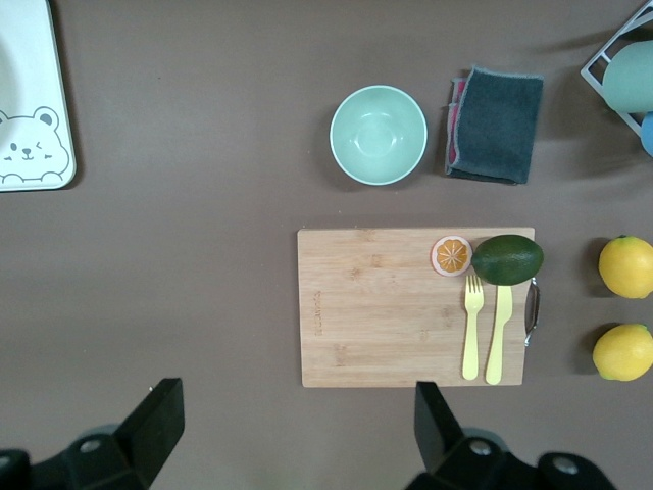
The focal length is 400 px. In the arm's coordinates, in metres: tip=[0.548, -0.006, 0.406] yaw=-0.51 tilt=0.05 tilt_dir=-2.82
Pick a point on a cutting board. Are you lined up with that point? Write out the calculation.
Cutting board: pixel (382, 319)
Spot straight below the gripper: (328, 246)
Gap right in the picture ≈ 0.076 m
Gap up in the picture ≈ -0.107 m
Picture right, in the arm's axes = (cos(yaw), sin(yaw)) = (cos(-0.51), sin(-0.51)) = (0.873, -0.488)
Picture up, in the arm's axes = (-sin(yaw), cos(yaw)) = (0.488, 0.873)
Move = gap right × picture right + gap up × picture up = 0.076 × (0.873, -0.488) + (-0.107) × (0.488, 0.873) = (0.014, -0.130) m
New position = tip + move = (0.548, -0.006) + (0.014, -0.130) = (0.562, -0.136) m
Length of the move = √(0.014² + (-0.130)²) = 0.131 m
Lined up (within 0.02 m)? 0.131 ≥ 0.02, so no
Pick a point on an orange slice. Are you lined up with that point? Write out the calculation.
Orange slice: pixel (452, 250)
Spot straight below the gripper: (328, 246)
Gap right in the picture ≈ 0.172 m
Gap up in the picture ≈ -0.008 m
Picture right, in the arm's axes = (cos(yaw), sin(yaw)) = (cos(-0.51), sin(-0.51)) = (0.873, -0.488)
Picture up, in the arm's axes = (-sin(yaw), cos(yaw)) = (0.488, 0.873)
Move = gap right × picture right + gap up × picture up = 0.172 × (0.873, -0.488) + (-0.008) × (0.488, 0.873) = (0.146, -0.091) m
New position = tip + move = (0.548, -0.006) + (0.146, -0.091) = (0.694, -0.097) m
Length of the move = √(0.146² + (-0.091)²) = 0.172 m
Lined up (within 0.02 m)? 0.172 ≥ 0.02, so no
